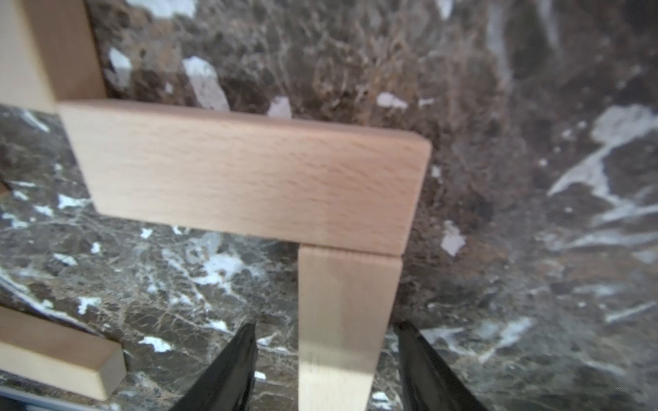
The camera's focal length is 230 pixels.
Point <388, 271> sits 2.6 inches from the camera.
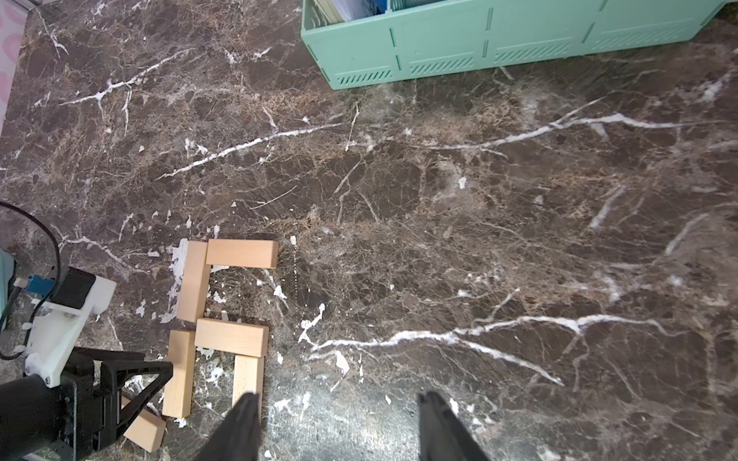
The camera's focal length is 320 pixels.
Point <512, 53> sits 12.6 inches from the camera.
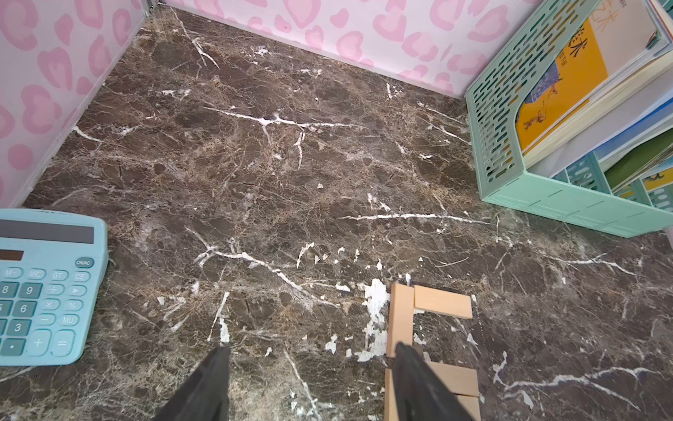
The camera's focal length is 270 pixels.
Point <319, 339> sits 13.3 inches from the camera.
